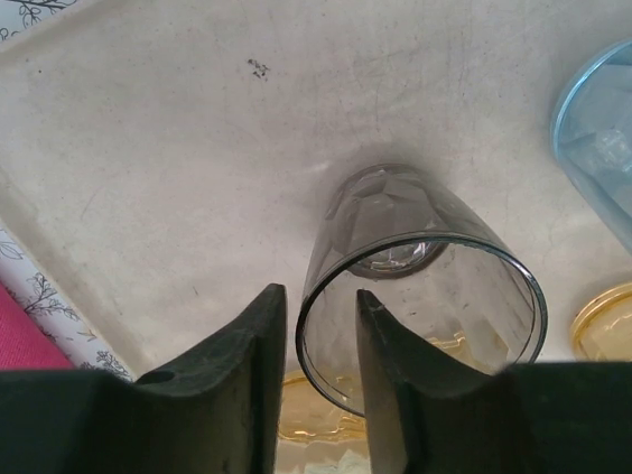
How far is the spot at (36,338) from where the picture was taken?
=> 0.223 m
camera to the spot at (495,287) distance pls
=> 0.154 m
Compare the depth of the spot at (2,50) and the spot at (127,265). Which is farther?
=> The spot at (127,265)
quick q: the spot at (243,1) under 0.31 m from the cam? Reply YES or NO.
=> YES
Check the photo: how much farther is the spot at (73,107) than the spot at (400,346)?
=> 0.082 m
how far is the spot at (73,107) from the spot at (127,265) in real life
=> 0.075 m
